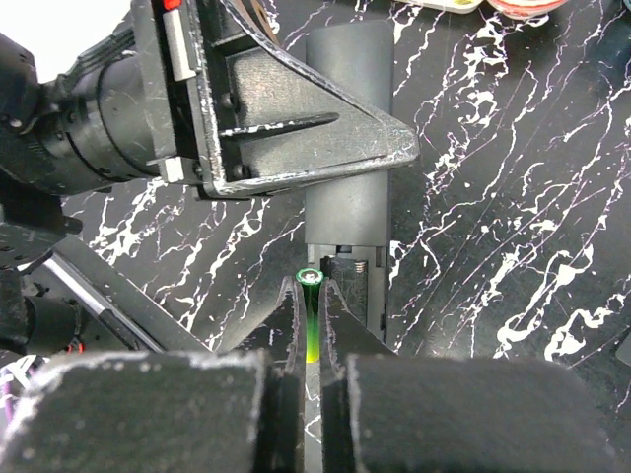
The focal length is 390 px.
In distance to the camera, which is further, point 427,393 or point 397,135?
point 397,135

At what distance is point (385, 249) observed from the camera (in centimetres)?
16.8

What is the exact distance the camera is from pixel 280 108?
16.3cm

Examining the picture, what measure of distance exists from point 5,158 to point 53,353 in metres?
0.330

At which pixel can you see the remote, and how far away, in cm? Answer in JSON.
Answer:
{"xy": [345, 211], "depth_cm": 16.7}

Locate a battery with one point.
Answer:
(313, 319)

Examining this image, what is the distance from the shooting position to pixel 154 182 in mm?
484

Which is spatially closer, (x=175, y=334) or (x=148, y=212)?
(x=175, y=334)

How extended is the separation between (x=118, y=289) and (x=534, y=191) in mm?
471

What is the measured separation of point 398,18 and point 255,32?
0.379 m

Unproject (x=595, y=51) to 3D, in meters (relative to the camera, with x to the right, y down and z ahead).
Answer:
(0.285, -0.195, 0.395)

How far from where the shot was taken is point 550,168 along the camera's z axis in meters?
0.375

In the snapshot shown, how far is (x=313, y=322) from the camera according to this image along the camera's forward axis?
0.466ft

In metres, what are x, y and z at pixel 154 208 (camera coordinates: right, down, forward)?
(-0.203, -0.040, 0.474)

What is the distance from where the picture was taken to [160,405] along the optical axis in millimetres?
32

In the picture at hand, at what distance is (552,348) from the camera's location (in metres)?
0.335

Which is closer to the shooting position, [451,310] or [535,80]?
[451,310]

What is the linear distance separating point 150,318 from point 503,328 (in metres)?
0.372

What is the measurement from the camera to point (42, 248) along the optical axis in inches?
8.97
